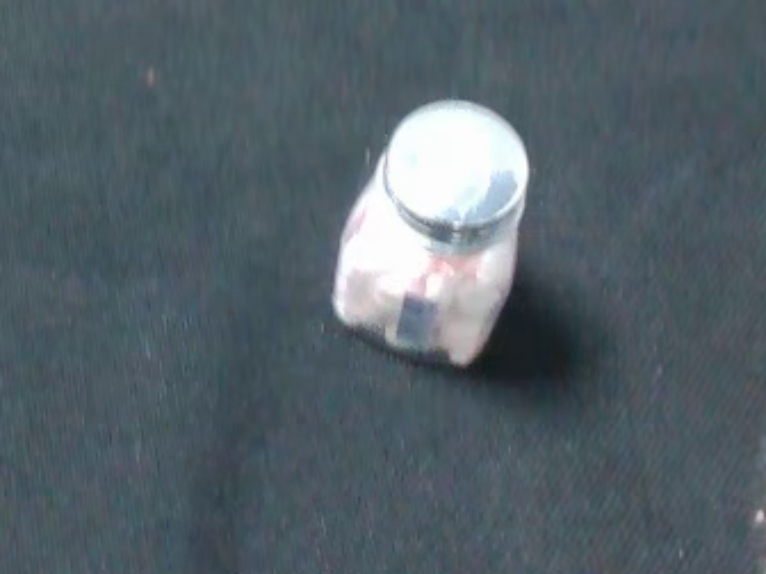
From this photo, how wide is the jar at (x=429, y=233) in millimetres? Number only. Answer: 39
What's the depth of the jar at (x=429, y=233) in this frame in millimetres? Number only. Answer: 301
